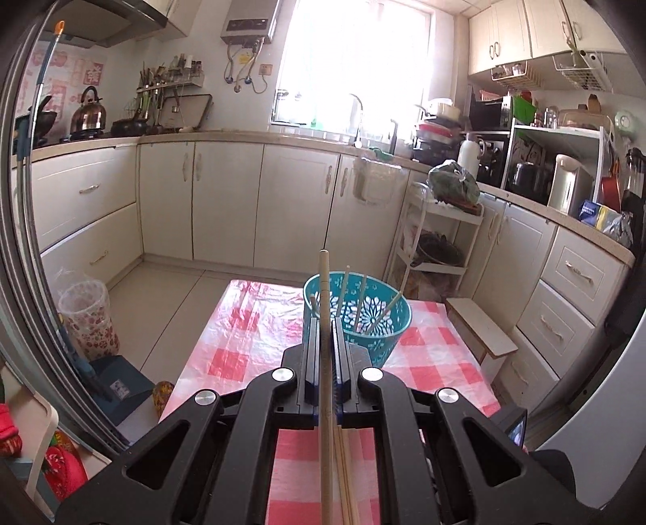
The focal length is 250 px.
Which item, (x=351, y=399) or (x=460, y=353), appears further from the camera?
(x=460, y=353)

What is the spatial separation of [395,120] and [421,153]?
0.277 m

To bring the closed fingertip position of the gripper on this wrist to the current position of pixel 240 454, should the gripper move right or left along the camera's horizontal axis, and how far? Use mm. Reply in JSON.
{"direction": "left", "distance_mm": 19}

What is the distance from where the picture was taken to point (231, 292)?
499 mm

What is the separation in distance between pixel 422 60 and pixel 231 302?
2.100m

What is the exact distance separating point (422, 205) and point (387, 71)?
1.222 m

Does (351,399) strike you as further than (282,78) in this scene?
No

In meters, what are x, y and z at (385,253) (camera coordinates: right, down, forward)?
(0.356, -0.050, 1.342)

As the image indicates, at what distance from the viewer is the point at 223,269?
1350 mm

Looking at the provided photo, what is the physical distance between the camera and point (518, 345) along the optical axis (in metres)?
0.716

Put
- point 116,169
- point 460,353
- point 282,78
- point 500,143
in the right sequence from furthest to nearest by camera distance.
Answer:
point 282,78 > point 500,143 > point 116,169 > point 460,353

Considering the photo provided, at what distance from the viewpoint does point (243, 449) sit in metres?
0.045

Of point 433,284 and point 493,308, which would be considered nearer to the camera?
point 493,308

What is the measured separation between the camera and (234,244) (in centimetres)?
128.3

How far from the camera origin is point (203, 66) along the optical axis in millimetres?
1208

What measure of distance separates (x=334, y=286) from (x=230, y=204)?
102.8 centimetres

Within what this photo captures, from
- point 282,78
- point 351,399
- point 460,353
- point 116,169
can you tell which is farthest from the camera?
point 282,78

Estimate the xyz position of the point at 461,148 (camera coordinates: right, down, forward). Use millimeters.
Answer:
(819, -667, 1172)

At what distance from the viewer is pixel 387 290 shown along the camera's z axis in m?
0.324

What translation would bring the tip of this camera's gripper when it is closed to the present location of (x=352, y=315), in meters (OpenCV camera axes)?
(0.043, 0.038, 0.204)

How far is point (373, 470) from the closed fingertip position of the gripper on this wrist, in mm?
239

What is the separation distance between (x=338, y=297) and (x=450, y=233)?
1183 mm

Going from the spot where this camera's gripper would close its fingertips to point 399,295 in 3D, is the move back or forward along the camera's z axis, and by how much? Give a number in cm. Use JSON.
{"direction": "forward", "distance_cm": 17.5}

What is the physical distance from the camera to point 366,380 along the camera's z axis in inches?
2.91

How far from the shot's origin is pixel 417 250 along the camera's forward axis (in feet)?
3.765

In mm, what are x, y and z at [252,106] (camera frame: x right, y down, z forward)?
(-473, -1070, 1413)

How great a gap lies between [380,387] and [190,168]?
1.328 m
